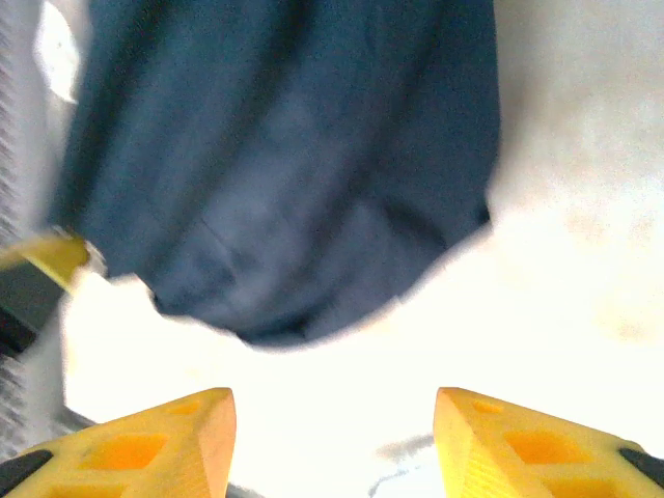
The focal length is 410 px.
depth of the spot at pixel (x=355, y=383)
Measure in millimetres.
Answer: Approximately 297 millimetres.
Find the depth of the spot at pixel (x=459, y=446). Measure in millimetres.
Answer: Approximately 77 millimetres.
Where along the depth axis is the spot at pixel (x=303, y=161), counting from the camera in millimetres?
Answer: Approximately 176 millimetres.
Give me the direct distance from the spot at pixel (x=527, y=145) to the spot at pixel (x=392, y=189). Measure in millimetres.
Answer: Approximately 88 millimetres.
